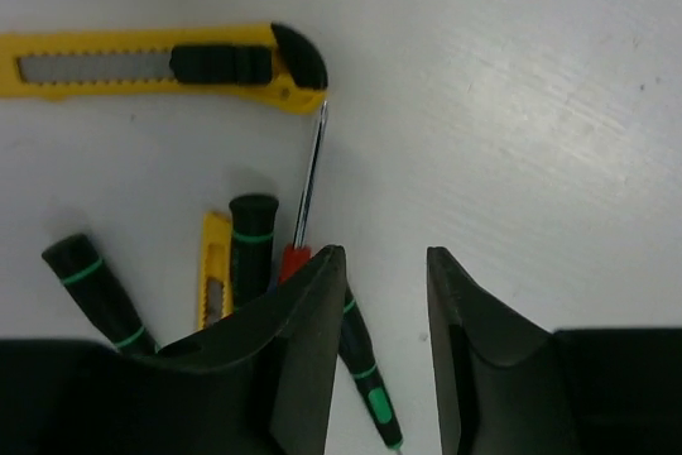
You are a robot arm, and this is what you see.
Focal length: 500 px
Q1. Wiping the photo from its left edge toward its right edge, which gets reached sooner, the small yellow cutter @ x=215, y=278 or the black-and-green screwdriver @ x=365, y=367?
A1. the small yellow cutter

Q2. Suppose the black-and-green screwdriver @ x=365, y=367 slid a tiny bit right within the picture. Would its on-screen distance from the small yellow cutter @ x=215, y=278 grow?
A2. yes

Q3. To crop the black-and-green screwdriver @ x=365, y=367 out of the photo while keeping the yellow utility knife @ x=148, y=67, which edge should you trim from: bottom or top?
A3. bottom

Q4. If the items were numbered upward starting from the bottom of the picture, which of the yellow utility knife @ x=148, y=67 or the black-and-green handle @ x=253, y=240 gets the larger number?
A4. the yellow utility knife

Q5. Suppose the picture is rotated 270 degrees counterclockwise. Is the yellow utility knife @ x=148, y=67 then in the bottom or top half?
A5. top

